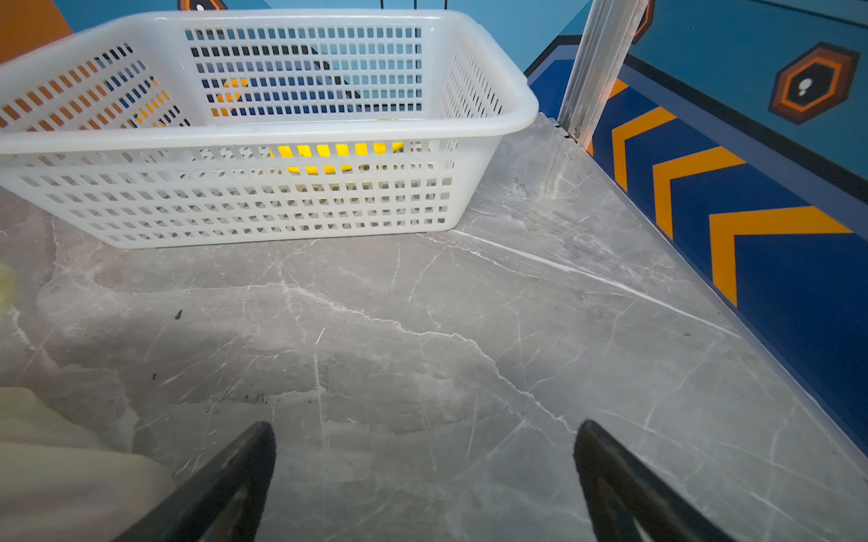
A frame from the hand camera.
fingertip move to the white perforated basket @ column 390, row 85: Left 3 cm, then up 10 cm, then forward 35 cm
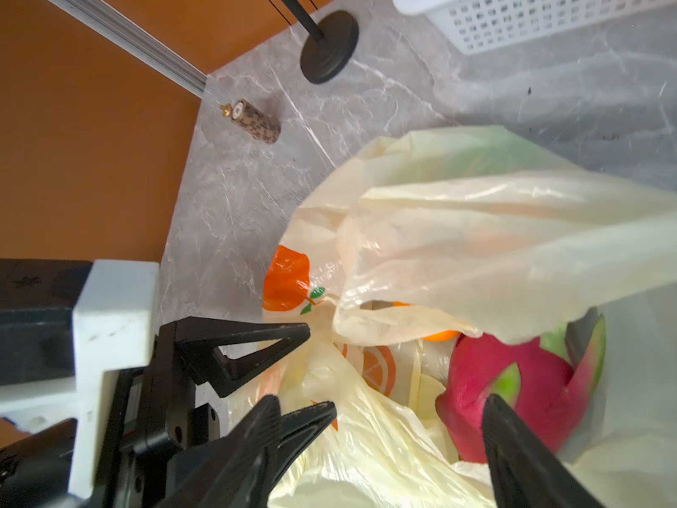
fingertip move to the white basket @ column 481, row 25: Right 10 cm, then up 14 cm, then forward 28 cm
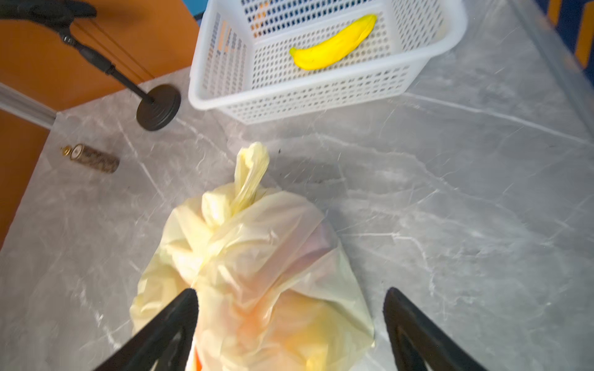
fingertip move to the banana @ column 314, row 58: Right 5 cm, then up 10 cm, then forward 34 cm
